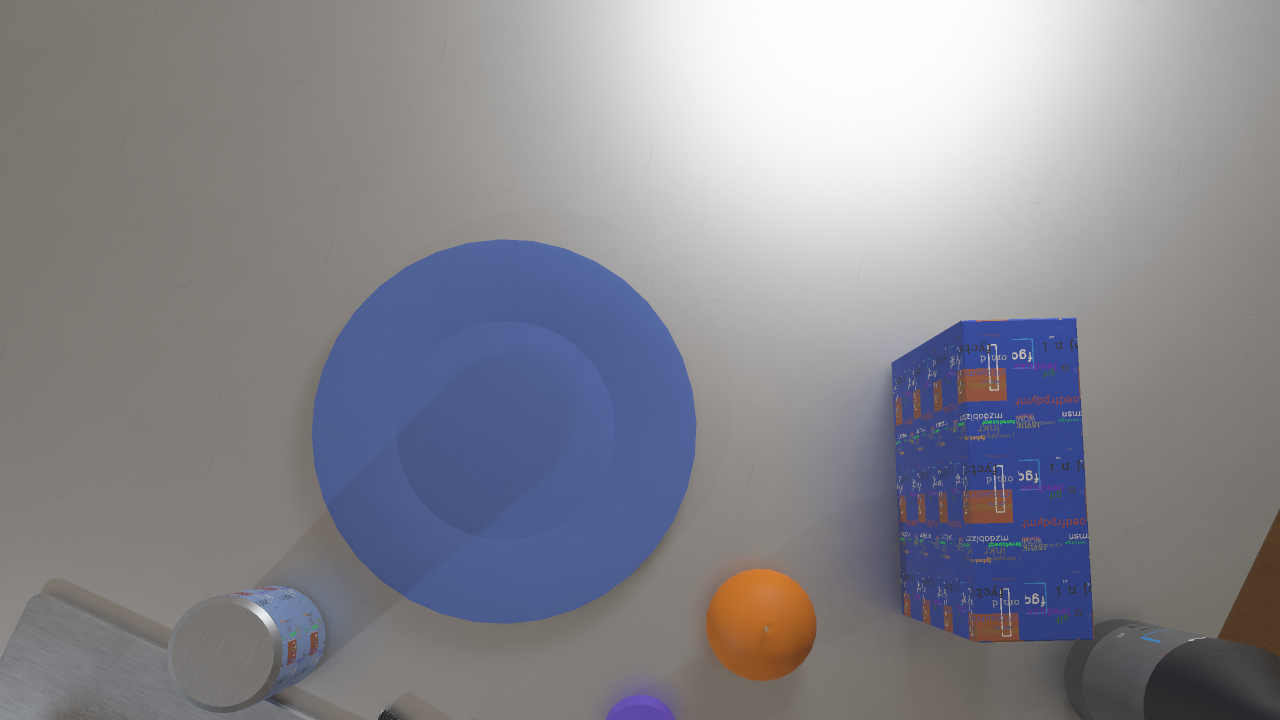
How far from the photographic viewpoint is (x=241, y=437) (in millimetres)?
963

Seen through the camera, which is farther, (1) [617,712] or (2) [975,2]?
(2) [975,2]

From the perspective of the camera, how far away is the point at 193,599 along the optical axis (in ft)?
3.124

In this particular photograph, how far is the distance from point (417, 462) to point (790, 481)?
0.803ft

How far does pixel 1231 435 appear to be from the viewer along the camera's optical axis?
963mm

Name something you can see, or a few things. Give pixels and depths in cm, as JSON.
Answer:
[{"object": "plate", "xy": [504, 431], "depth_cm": 96.0}, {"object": "can", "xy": [244, 647], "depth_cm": 82.9}]

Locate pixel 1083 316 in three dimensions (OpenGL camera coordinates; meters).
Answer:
(0.295, 0.029, -0.972)

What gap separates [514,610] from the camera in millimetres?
937

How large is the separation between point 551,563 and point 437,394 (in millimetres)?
134

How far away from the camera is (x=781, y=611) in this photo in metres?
0.890

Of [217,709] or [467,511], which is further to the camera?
[467,511]

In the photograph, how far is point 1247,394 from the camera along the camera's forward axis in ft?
3.170

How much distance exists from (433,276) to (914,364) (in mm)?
316

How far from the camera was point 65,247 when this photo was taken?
97.7cm

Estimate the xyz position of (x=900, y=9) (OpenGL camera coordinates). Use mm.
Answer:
(177, 238, -994)

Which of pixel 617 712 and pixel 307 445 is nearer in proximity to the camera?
pixel 617 712

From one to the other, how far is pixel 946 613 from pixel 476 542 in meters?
0.310

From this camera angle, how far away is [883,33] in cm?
99.2
